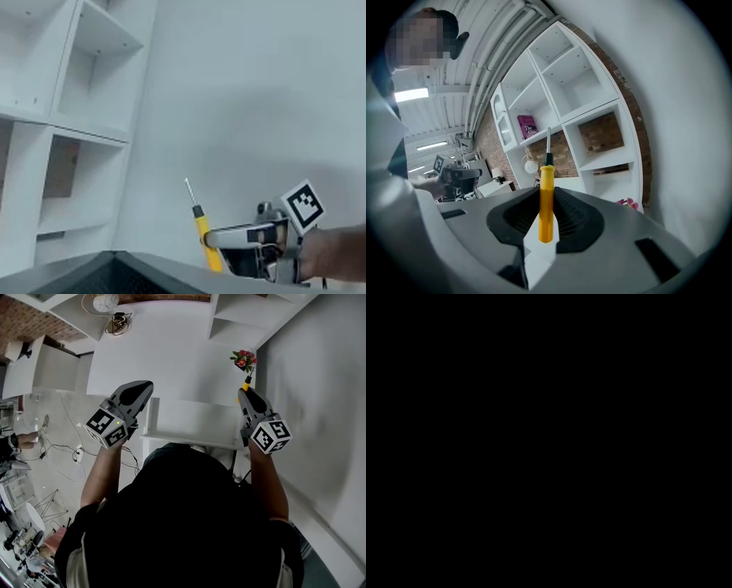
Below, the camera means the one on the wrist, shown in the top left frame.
Input: Find the distance between pixel x=264, y=140 and the camera. [inches] Round it. Digits only.
Output: 27
Input: Depth estimate for pixel x=17, y=148, please. [inches] Round it. Digits only.
Output: 18
Input: Pixel x=276, y=31 or pixel x=182, y=56: which one is farther away from the camera?
Output: pixel x=182, y=56
Input: What depth would a depth sensor at the camera report for pixel x=281, y=105 (inches)? Round it. Digits only.
Output: 27
Input: what's the real distance pixel x=276, y=31 to pixel x=17, y=148
[inches] Round it. Digits only.
Output: 36
Input: What's the camera depth reading for pixel x=35, y=256 (inches)? Round it. Digits only.
Output: 23
